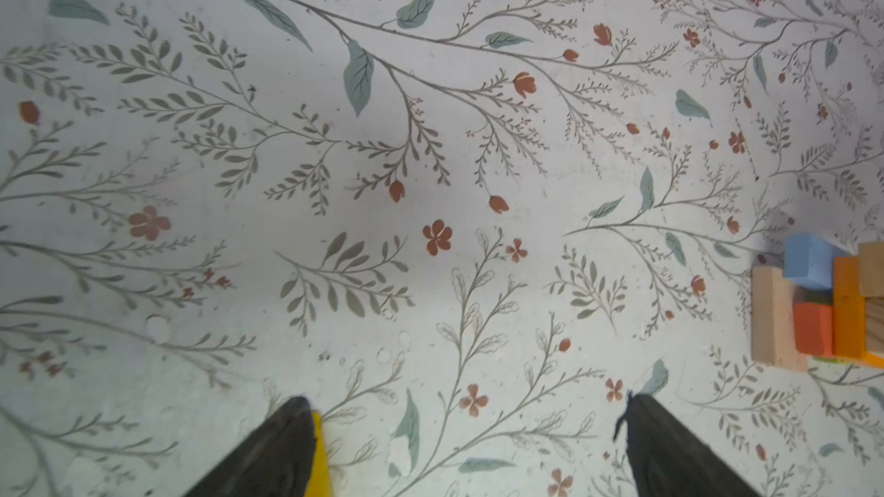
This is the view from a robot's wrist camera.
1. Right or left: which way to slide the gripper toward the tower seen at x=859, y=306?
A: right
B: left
A
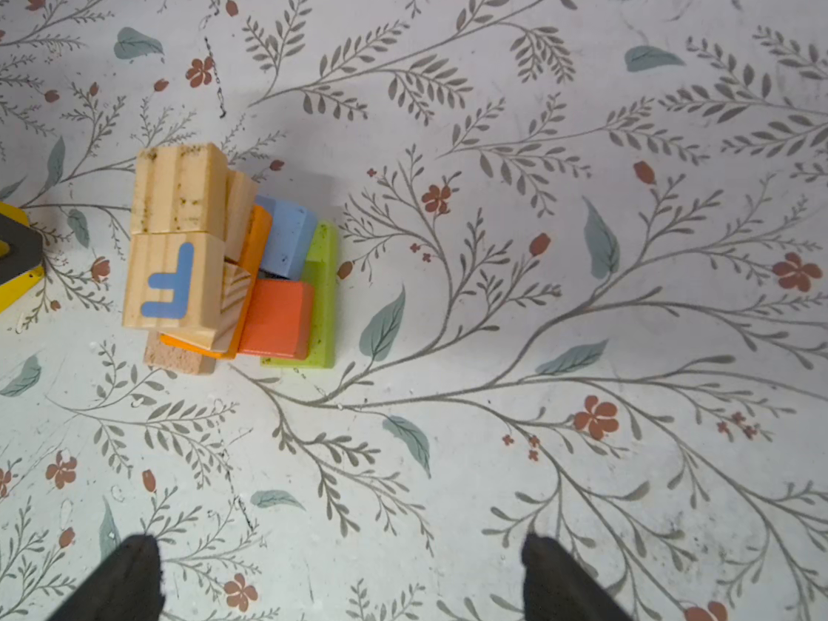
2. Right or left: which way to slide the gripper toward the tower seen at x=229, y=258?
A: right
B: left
B
